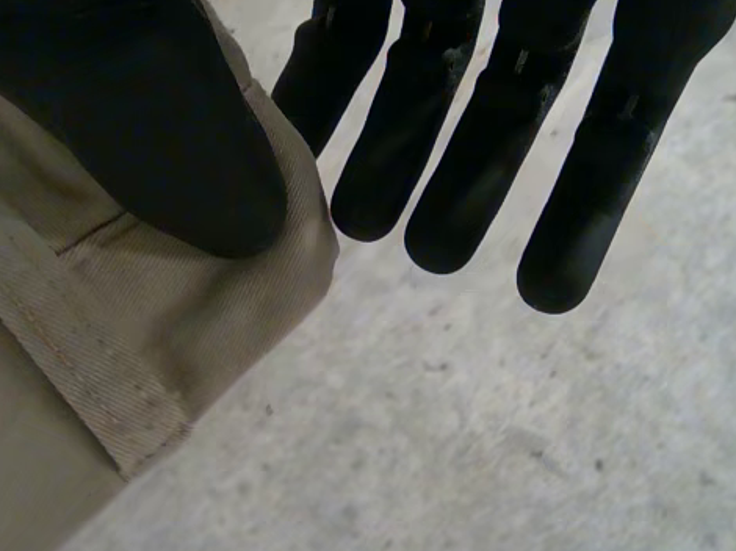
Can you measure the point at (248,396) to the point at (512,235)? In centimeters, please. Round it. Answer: 33 cm
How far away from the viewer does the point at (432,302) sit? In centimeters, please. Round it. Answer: 66 cm
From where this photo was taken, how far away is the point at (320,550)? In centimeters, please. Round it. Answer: 57 cm
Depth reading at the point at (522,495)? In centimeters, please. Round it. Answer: 59 cm
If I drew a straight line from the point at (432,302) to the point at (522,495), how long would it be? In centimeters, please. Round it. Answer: 21 cm
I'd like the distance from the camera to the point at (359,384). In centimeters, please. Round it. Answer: 62 cm
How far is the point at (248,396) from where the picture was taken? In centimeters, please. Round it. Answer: 61 cm
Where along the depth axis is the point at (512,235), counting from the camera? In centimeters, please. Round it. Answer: 69 cm
